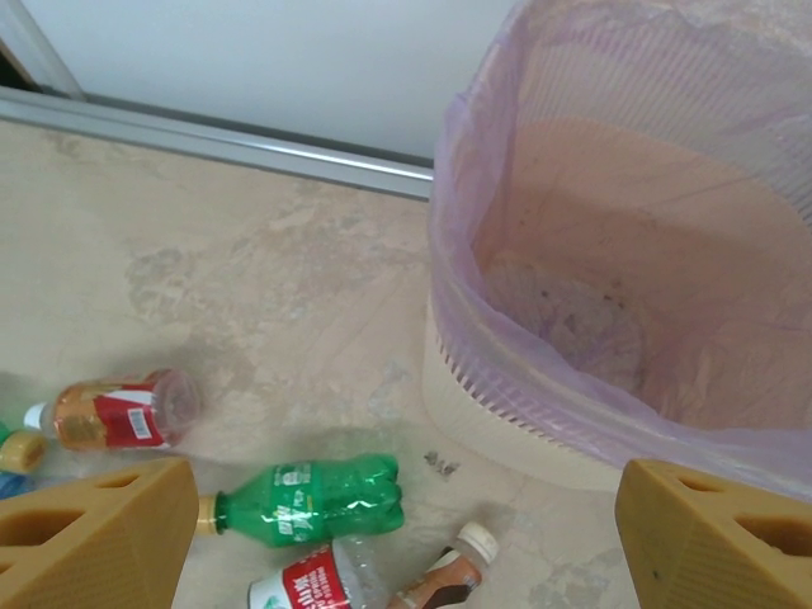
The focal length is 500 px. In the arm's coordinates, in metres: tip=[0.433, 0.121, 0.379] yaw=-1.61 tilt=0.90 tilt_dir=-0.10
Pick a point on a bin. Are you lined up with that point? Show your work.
Bin: at (508, 368)
Going straight down, the gripper lands at: (377, 519)
Offset right in the image ≈ 0.040 m
Offset up in the image ≈ 0.044 m
Image right, in the arm's axes = (cos(yaw), sin(yaw)) = (cos(-1.61), sin(-1.61)) = (-0.039, -0.999)
Image up, in the arm's axes = (-sin(yaw), cos(yaw)) = (0.999, -0.039)
Move = offset right × image right + offset up × image up = 0.040 × (-0.039, -0.999) + 0.044 × (0.999, -0.039) = (0.042, -0.042) m
New position = tip + move = (0.433, 0.121) + (0.042, -0.042) = (0.475, 0.079) m
Length of the move = √(0.042² + (-0.042)²) = 0.059 m
Lined up (within 0.02 m)? 0.059 ≥ 0.02, so no
